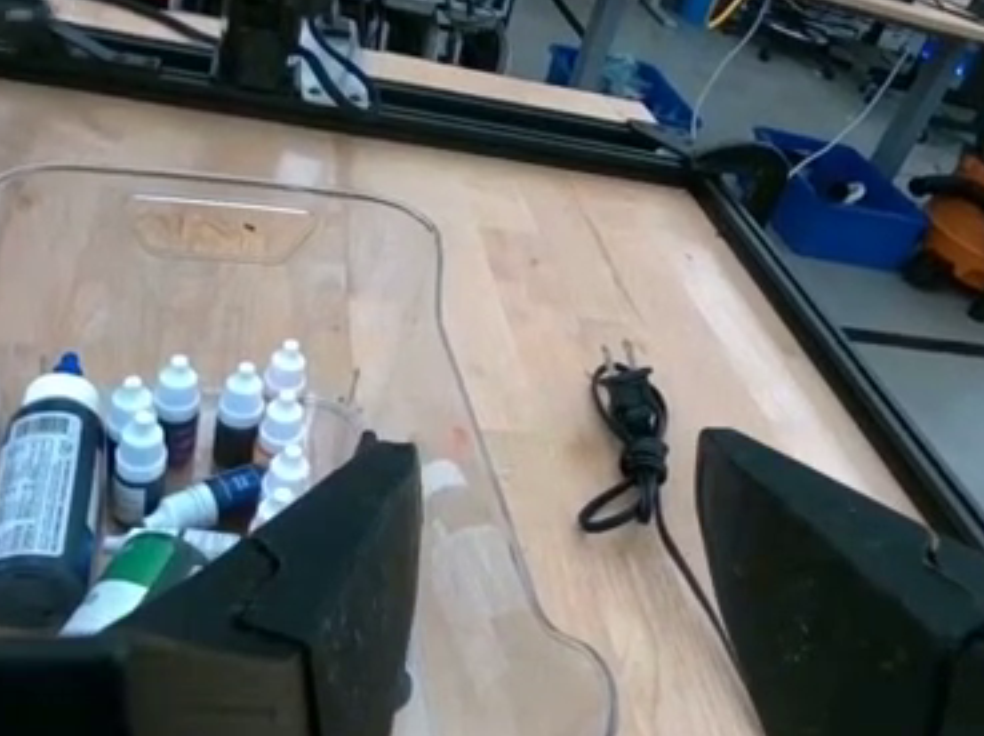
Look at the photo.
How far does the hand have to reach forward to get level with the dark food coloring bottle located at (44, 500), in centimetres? 14.6 centimetres.
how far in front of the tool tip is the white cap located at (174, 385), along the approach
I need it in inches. Around 8.0 inches to go.
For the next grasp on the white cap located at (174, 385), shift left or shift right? Left, I think.
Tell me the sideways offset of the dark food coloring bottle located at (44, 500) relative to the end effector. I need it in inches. Roughly 6.0 inches left for the dark food coloring bottle located at (44, 500).
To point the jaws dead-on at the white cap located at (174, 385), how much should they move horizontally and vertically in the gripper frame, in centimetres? The alignment correction needed for the white cap located at (174, 385) in the gripper's frame is 12.7 centimetres left and 8.4 centimetres down.
